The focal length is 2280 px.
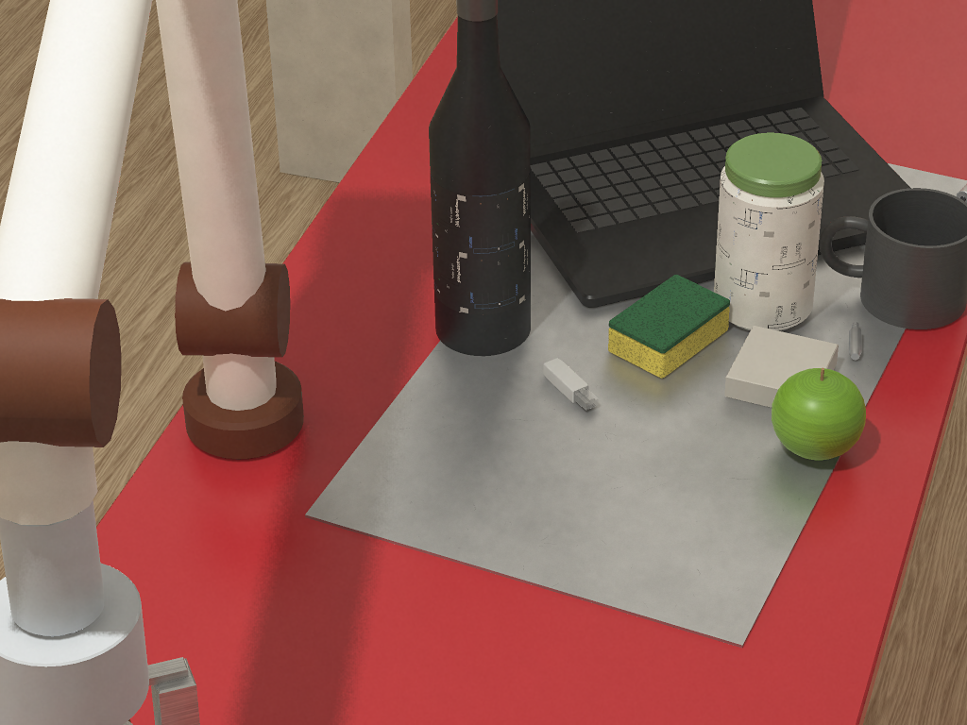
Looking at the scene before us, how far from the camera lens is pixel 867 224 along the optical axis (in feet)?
5.918

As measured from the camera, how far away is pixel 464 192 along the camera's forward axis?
5.559 ft

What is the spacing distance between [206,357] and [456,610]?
0.274 meters

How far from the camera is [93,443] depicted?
1039 millimetres

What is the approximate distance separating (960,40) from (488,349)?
66.8 cm

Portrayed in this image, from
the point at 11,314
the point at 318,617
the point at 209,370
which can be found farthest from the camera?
the point at 209,370

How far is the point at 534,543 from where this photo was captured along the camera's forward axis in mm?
1611

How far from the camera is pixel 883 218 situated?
5.995 feet

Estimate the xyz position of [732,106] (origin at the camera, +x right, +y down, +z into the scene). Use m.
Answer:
(0.223, -0.230, 2.042)

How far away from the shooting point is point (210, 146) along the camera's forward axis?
1531mm

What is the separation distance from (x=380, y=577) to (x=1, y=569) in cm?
143.2

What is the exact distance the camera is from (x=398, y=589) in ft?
5.181

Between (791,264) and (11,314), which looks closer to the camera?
(11,314)

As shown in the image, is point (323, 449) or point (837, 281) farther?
point (837, 281)

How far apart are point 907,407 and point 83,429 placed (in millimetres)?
865

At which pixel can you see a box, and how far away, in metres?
(773, 363), 1.739 metres

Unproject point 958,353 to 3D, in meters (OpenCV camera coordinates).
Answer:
(0.372, -0.007, 1.783)

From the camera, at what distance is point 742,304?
1788 millimetres
